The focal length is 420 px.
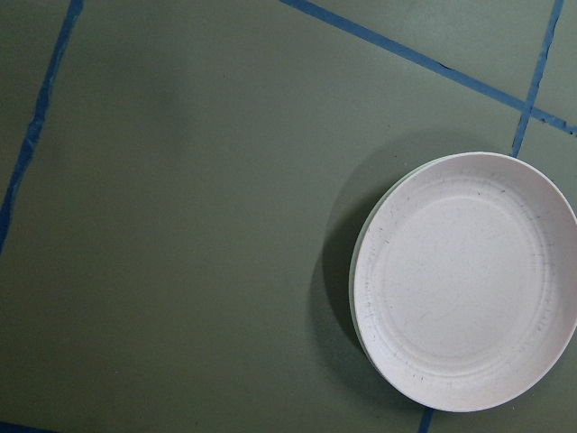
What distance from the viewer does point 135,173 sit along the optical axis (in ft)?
1.091

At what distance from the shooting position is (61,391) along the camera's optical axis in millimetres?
330

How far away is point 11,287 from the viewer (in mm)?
318

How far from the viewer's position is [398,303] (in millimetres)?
383

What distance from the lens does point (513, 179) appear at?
1.255 feet

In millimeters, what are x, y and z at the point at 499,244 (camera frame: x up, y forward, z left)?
(-24, 400, -200)

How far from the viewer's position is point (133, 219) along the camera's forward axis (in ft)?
1.098

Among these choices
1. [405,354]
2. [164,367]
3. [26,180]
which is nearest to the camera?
[26,180]

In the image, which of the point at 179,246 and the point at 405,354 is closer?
the point at 179,246

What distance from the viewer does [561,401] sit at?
0.437 meters

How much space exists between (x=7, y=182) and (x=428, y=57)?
365 mm

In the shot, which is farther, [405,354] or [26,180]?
[405,354]

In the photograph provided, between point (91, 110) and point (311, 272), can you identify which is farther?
point (311, 272)

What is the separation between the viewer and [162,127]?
0.335 metres

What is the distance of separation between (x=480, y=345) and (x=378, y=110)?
24.3cm

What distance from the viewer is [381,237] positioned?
1.216 ft

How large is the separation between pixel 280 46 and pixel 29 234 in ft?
0.816

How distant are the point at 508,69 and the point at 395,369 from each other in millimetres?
302

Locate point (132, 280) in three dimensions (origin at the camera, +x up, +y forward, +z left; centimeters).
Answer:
(-5.0, 33.7, 12.5)

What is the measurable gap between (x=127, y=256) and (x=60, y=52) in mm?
163

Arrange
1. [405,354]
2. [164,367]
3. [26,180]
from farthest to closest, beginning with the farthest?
[405,354]
[164,367]
[26,180]

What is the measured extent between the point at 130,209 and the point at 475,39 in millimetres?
345

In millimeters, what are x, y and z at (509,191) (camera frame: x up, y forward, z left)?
(25, 389, -205)
